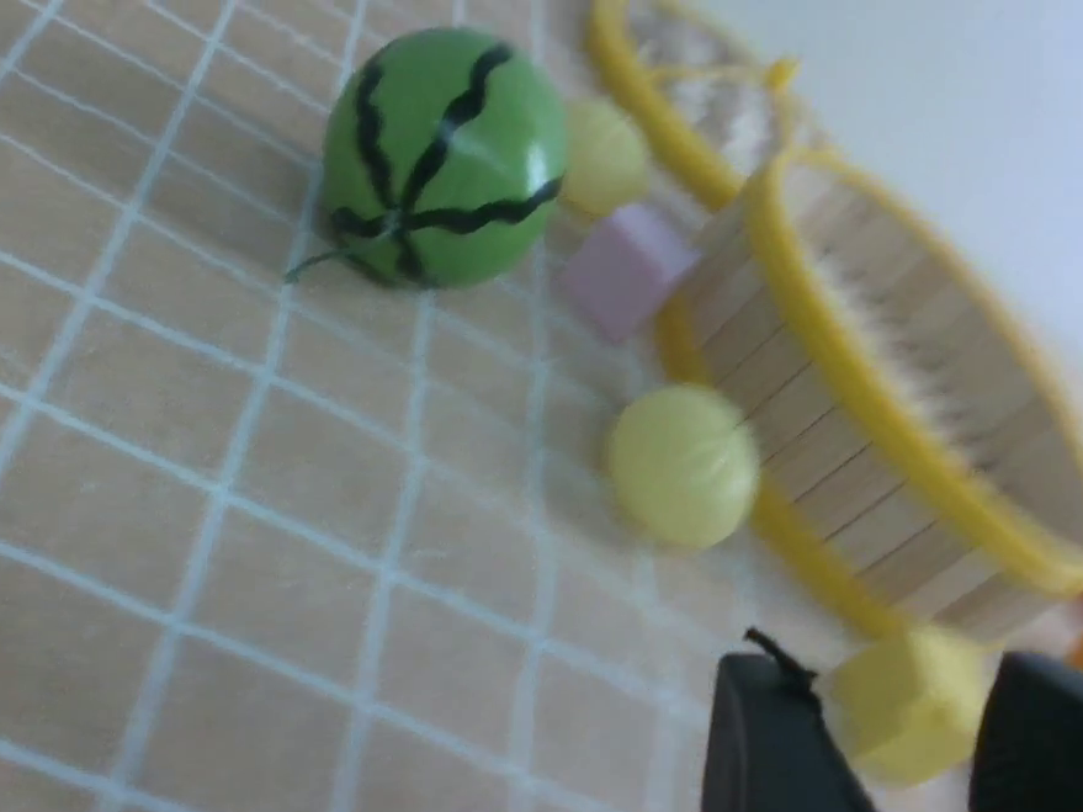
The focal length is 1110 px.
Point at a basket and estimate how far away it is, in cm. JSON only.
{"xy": [930, 513], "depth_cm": 39.1}
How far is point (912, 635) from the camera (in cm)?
37.7
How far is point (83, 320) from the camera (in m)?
0.269
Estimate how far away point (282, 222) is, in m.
0.344
